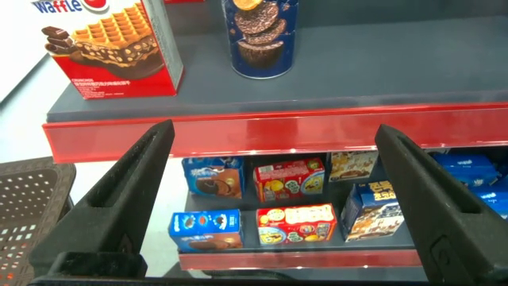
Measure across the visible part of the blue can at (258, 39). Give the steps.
Physical size ≈ 6.3 cm
Edges: (228, 39), (294, 39)
Apparent size = 294 - 228 = 66 px
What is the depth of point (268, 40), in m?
0.234
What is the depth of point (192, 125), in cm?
24.3
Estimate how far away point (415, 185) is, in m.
0.096
